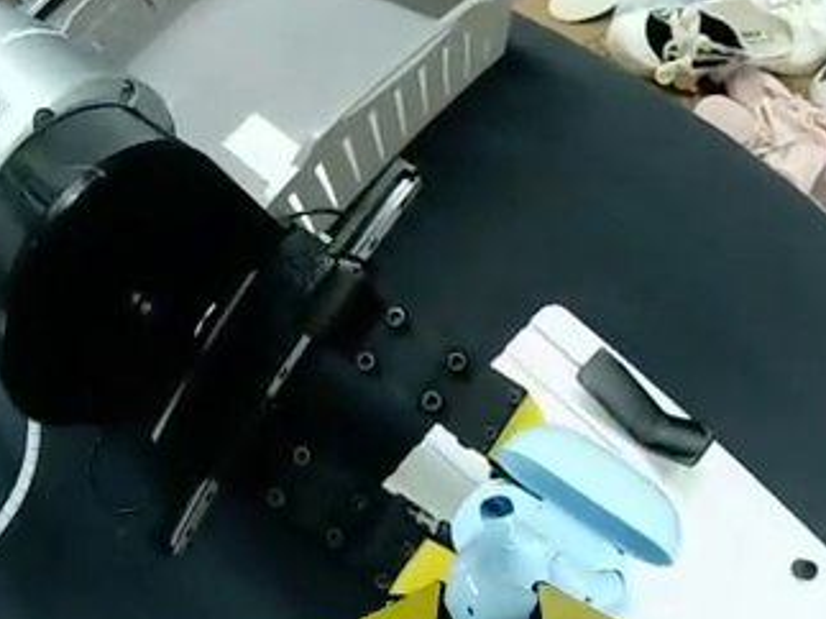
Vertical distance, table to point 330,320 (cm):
14.6
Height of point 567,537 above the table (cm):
14.2
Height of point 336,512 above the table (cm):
13.4
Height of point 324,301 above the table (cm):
14.7
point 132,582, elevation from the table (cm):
0.0
